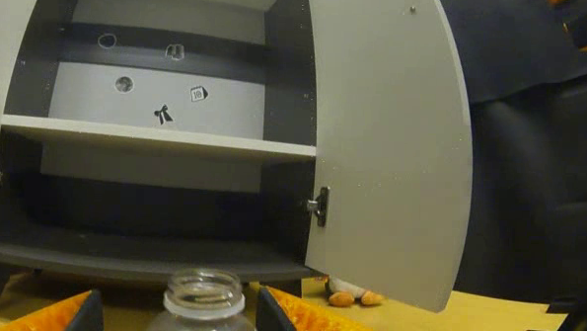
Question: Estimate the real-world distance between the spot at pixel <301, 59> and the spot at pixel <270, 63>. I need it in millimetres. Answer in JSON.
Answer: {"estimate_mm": 151}

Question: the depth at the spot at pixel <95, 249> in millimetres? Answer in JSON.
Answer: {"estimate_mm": 368}

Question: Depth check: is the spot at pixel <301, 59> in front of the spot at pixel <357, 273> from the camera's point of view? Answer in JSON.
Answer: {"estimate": false}

